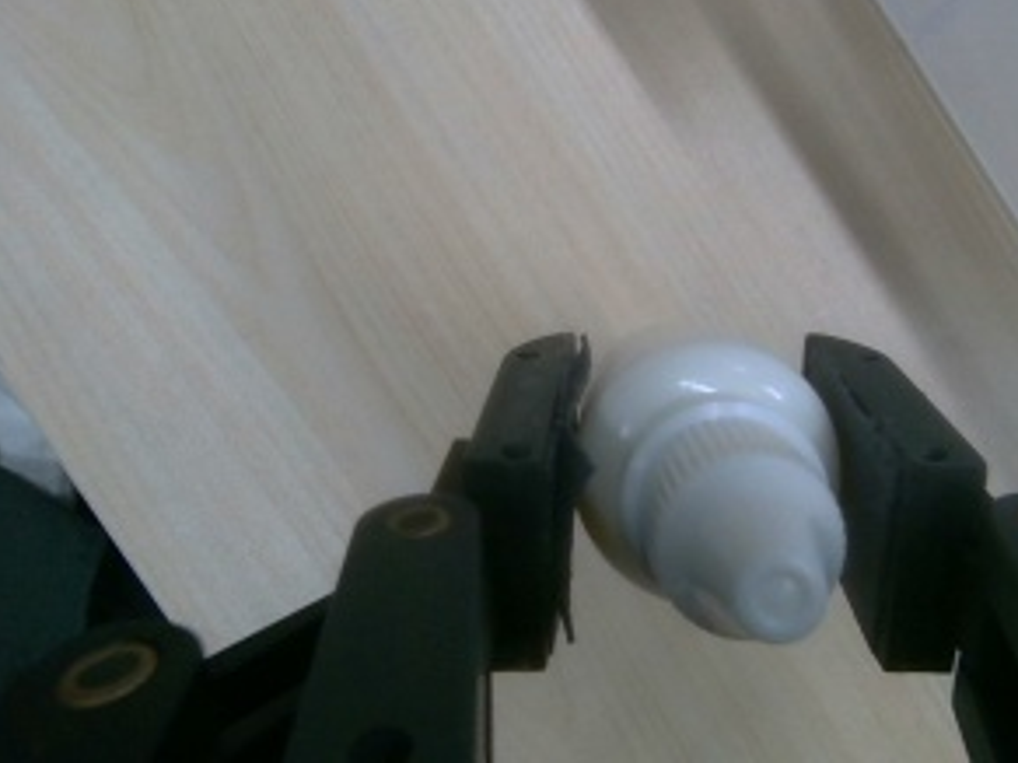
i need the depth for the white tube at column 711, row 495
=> It's 0.071 m away.
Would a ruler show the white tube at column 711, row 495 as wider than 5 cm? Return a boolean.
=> False
